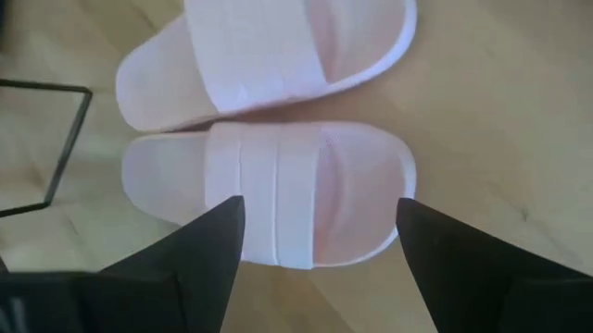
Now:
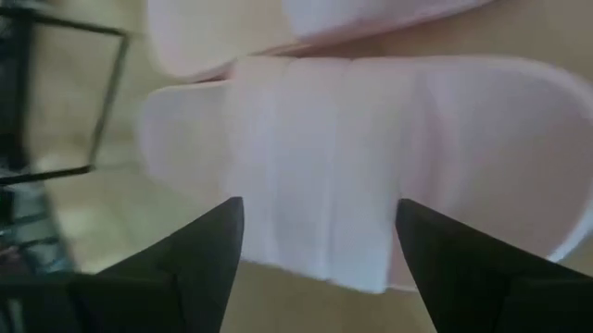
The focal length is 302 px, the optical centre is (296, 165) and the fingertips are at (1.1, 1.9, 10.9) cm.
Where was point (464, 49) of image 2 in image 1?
[339, 116]
